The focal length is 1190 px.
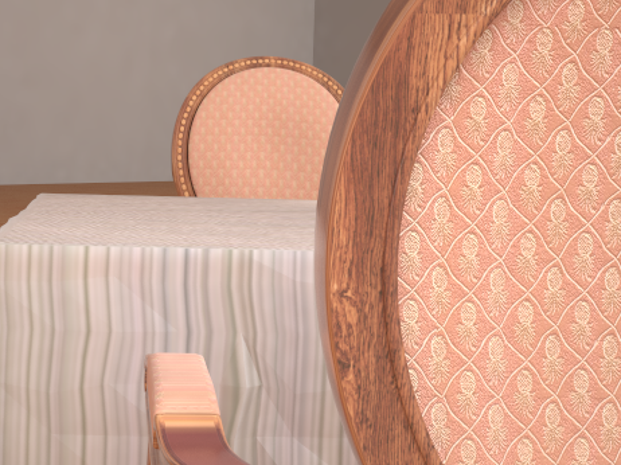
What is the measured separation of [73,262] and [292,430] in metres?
0.25

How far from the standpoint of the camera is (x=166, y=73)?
1675 centimetres

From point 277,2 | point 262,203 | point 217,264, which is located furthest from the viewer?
point 277,2

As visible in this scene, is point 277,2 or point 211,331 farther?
point 277,2

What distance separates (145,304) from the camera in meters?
1.05

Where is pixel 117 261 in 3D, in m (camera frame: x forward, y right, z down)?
(1.04, -0.17, 0.03)

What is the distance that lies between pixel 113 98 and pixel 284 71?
13934 millimetres

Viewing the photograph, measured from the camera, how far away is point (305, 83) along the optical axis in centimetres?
234

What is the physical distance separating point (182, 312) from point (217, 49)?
16839mm

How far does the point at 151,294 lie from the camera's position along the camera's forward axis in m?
1.05

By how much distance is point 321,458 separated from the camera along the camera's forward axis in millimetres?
1087

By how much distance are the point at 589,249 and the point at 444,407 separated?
0.10 m

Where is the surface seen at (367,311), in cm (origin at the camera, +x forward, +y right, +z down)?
(53, 2, 3)

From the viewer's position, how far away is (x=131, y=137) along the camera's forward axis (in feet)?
53.5

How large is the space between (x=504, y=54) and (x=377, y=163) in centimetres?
7

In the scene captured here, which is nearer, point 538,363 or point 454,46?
point 454,46

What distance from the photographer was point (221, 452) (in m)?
0.67

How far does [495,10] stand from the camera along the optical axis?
19.3 inches

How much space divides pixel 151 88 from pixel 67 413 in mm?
15762

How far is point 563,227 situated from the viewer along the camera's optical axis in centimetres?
54

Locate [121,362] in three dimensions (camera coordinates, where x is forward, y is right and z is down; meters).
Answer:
(1.05, -0.17, 0.11)

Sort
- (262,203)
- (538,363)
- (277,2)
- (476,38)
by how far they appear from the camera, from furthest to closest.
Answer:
(277,2) > (262,203) > (538,363) > (476,38)

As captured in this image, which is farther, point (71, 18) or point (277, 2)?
point (277, 2)
